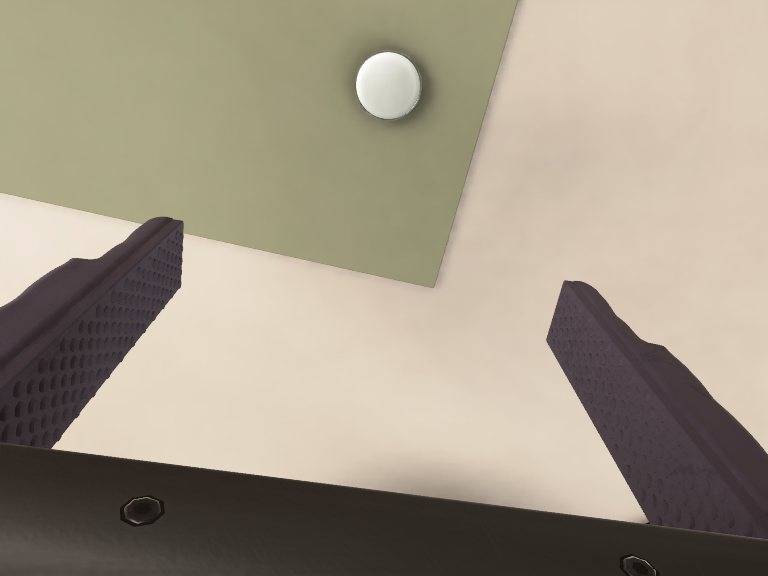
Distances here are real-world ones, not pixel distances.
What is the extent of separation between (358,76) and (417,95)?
0.029m

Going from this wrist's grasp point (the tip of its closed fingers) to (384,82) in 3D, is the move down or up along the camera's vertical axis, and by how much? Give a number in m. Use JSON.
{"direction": "up", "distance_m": 0.096}

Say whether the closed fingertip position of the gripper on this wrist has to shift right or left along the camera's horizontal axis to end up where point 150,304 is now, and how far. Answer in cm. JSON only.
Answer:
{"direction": "left", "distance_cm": 6.3}

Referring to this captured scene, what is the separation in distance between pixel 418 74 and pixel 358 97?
0.100 feet

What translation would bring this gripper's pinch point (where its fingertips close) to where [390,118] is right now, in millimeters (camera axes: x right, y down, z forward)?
(7, -80, 86)

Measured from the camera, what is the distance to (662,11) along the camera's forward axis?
292mm

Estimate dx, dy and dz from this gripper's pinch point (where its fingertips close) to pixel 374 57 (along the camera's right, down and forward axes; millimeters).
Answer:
(-1, -106, 76)

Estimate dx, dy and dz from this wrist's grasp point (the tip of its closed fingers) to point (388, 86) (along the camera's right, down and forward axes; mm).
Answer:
(6, -94, 81)

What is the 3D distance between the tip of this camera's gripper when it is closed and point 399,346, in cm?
15.5

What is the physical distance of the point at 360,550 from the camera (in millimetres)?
68

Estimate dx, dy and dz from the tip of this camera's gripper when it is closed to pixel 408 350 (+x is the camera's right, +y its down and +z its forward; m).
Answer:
(0.018, 0.039, 0.151)

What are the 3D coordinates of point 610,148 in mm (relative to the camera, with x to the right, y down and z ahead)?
(118, -73, 317)

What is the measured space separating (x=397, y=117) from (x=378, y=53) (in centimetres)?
3.0

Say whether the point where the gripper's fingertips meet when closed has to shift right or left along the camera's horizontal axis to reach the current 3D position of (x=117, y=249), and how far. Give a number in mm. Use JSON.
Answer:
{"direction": "left", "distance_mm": 69}

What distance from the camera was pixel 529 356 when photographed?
0.362 metres

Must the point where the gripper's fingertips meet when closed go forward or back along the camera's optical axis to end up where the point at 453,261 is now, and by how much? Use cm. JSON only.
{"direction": "forward", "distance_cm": 13.1}

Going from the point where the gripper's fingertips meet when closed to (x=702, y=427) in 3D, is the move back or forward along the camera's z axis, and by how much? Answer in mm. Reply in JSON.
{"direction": "back", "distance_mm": 80}

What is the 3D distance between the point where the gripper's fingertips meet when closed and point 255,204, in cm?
13.8

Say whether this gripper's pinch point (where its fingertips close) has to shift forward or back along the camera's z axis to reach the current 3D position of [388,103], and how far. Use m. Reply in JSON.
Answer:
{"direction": "forward", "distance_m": 0.083}

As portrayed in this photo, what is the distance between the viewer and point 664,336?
0.358m
